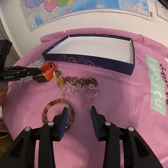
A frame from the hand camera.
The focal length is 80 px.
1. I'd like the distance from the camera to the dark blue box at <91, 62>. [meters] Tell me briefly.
0.19m or so.
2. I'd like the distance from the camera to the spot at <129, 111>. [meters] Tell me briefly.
0.11m or so.
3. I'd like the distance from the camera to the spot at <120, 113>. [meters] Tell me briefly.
0.11m or so.
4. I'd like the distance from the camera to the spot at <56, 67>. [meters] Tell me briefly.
0.22m or so.
